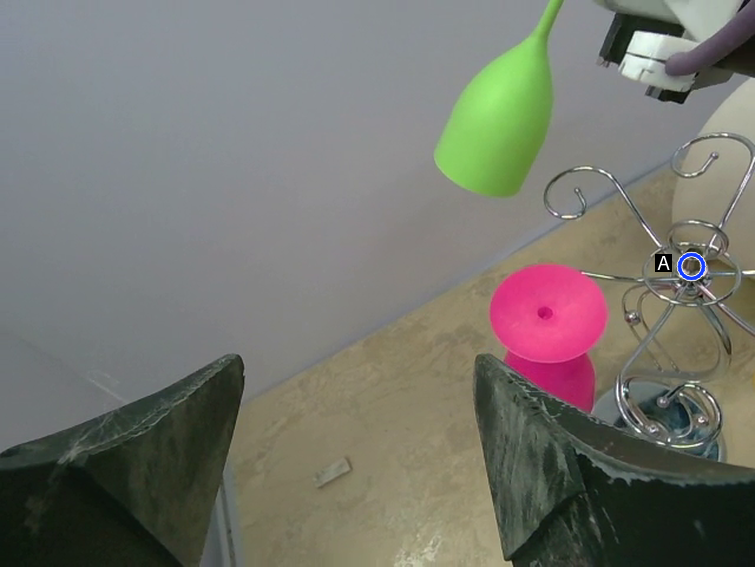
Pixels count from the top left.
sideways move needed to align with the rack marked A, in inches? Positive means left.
-8.3
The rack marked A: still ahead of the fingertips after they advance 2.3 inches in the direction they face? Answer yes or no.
Yes
